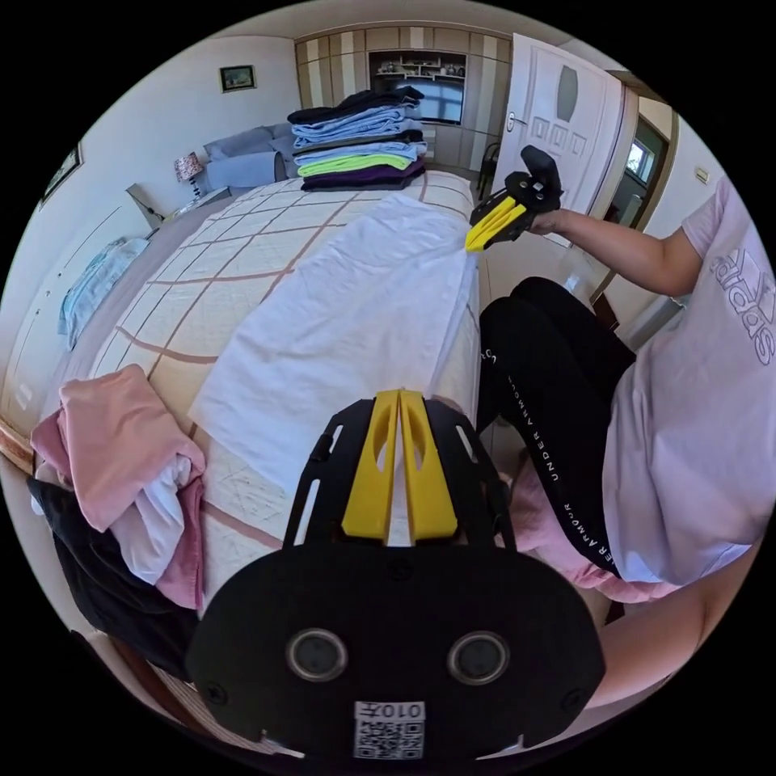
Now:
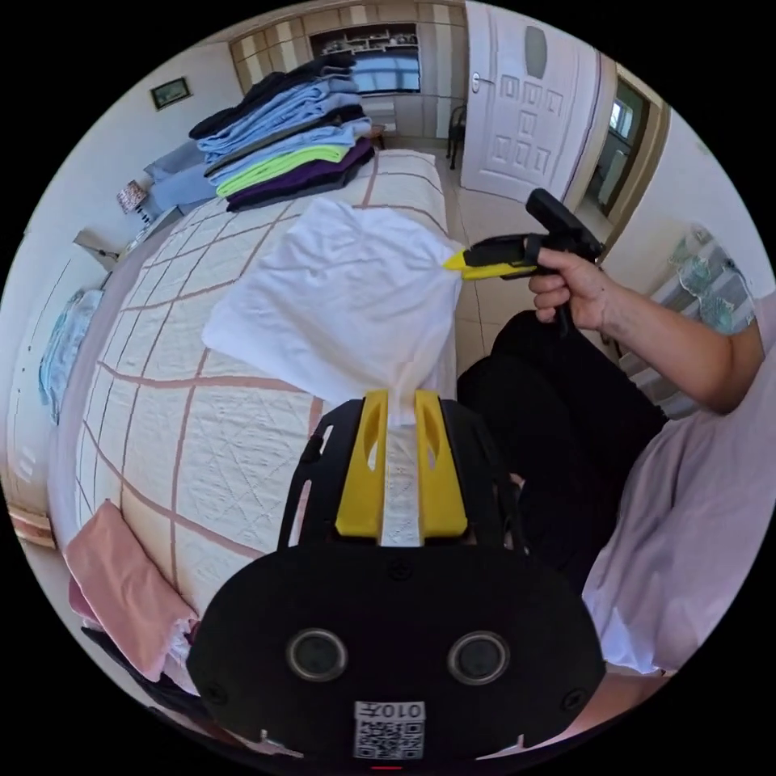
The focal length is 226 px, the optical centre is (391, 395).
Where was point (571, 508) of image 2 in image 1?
[577, 406]
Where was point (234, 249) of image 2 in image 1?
[312, 212]
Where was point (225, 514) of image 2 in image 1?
[300, 346]
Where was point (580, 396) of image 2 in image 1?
[573, 334]
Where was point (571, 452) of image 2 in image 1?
[570, 364]
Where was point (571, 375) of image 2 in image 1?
[566, 320]
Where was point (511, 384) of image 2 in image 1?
[522, 315]
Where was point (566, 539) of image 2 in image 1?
[577, 435]
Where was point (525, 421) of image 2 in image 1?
[533, 339]
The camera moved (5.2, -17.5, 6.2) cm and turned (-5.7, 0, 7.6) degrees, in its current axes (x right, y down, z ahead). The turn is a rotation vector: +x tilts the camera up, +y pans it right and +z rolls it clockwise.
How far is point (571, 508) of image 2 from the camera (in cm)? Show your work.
Same point in image 1: (577, 406)
Lens distortion: too large to triangulate
Estimated depth ≈ 19.3 cm
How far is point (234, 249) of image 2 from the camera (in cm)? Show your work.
Same point in image 1: (312, 212)
Lens distortion: too large to triangulate
Estimated depth ≈ 30.4 cm
